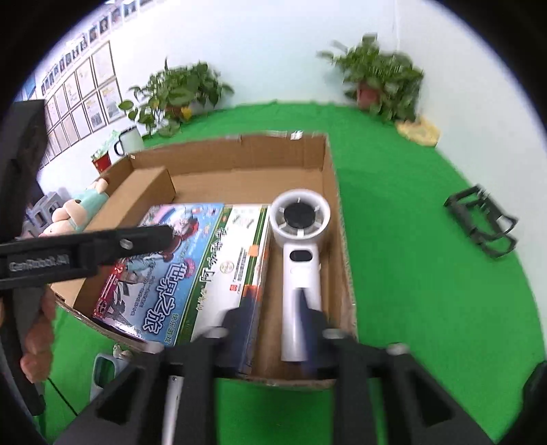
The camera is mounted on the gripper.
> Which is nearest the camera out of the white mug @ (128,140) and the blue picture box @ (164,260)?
The blue picture box.
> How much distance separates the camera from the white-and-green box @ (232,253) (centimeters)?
~19.8 cm.
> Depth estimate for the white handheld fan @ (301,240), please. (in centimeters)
~18.6 cm.
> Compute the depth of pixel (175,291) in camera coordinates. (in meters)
~0.179 m.
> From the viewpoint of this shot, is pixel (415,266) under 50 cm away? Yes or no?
Yes.
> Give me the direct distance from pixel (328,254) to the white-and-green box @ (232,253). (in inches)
~4.0 in.
